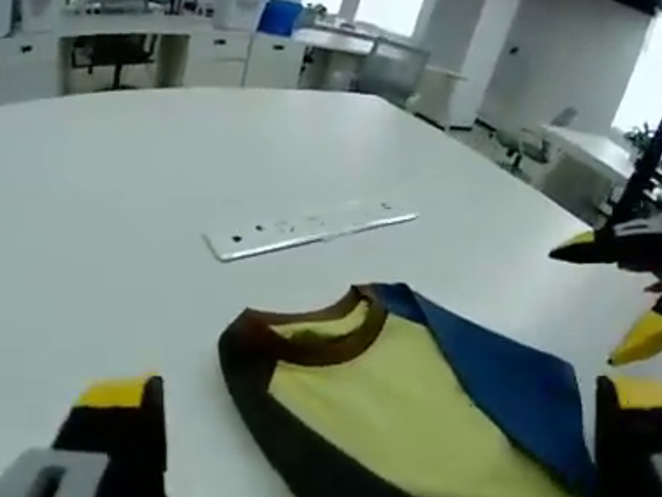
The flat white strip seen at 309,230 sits 17.2in from the camera.
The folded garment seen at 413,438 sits 9.5in from the camera.
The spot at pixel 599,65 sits 136.0in from the camera.
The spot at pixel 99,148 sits 18.9in from the camera.
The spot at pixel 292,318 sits 12.0in from the camera.
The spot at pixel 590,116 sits 147.8in from the camera.
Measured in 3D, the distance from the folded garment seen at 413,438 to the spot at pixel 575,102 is 205.1in.
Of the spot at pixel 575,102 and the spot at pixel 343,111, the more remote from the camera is the spot at pixel 575,102.
